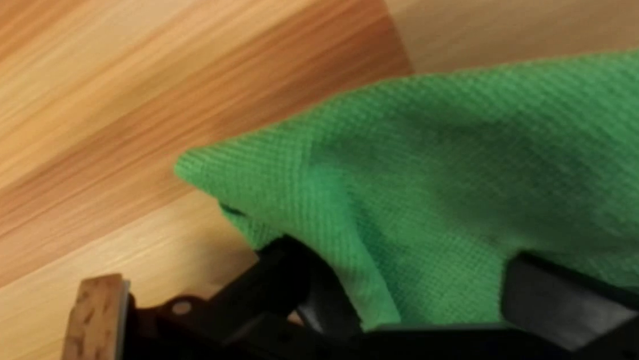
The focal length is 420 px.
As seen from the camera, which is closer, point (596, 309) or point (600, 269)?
point (596, 309)

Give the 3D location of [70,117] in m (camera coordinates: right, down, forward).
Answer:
(-0.087, -0.022, 0.148)

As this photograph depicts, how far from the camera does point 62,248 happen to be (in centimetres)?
17.0

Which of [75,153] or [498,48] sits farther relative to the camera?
[75,153]

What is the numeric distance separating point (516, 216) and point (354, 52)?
70 millimetres

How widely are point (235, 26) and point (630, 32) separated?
0.370ft

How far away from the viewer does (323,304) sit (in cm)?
14.5

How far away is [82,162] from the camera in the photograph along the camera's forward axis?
6.09 inches

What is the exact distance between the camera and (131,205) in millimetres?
159

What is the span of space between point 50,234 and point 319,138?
0.12m

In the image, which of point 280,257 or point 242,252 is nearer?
point 280,257

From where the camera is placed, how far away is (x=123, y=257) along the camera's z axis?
167mm

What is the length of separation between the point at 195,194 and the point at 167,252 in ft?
0.09

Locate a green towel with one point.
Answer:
(473, 163)

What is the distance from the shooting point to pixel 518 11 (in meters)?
0.12

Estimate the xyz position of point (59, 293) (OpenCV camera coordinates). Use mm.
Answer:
(-111, 48, 180)

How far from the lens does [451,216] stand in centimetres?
13.2

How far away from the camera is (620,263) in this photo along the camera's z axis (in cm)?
12.1
